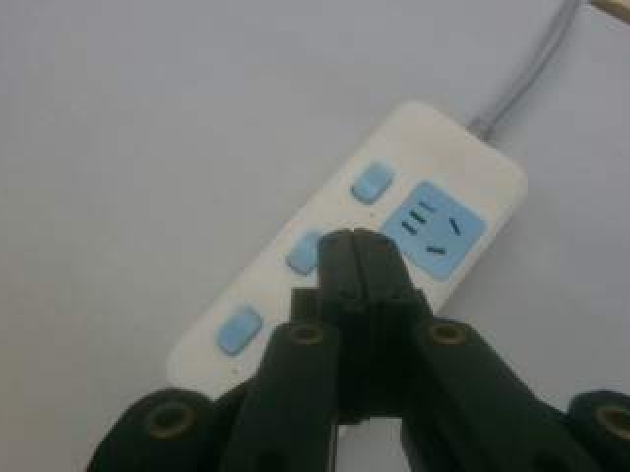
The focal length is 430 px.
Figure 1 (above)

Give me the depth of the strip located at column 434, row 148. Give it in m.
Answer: 0.196 metres
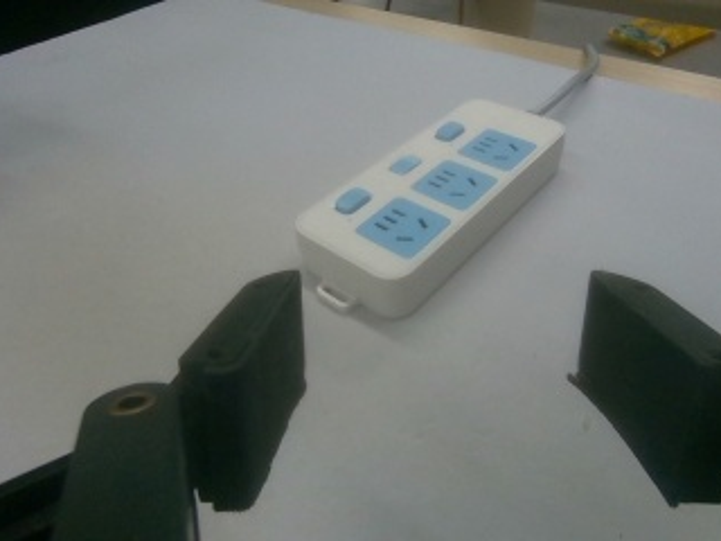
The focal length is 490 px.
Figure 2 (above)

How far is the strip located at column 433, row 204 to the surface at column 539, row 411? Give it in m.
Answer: 0.109 metres
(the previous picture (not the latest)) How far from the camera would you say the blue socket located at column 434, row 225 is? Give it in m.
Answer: 0.183 metres
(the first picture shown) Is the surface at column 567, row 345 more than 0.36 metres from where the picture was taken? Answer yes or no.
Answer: No
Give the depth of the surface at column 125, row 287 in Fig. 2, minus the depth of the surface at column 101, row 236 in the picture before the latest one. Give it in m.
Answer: 0.050 metres
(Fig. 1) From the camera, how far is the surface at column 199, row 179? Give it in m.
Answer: 0.224 metres
